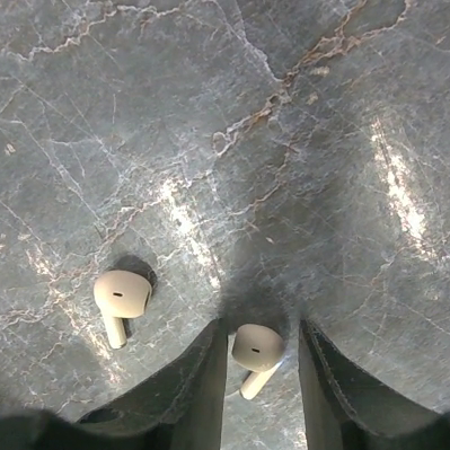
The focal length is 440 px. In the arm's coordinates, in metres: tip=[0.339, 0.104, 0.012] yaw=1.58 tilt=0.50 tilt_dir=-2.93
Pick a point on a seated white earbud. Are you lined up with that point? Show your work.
Seated white earbud: at (121, 291)
Spot straight below the gripper: (262, 330)
Error right in the picture ≈ -0.044 m
Error up in the picture ≈ 0.017 m
Picture right, in the arm's axes = (cos(yaw), sin(yaw)) = (cos(1.58), sin(1.58)) = (-0.009, 1.000)
Picture up, in the arm's axes = (-sin(yaw), cos(yaw)) = (-1.000, -0.009)
Move = error right * picture right + error up * picture up = -0.044 * (-0.009, 1.000) + 0.017 * (-1.000, -0.009) = (-0.017, -0.044) m
Target = tip + move = (0.339, 0.104) + (-0.017, -0.044) = (0.322, 0.060) m
Length of the move = sqrt((-0.017)^2 + (-0.044)^2) = 0.047 m
Lined up (within 0.02 m)? 0.047 >= 0.02, so no
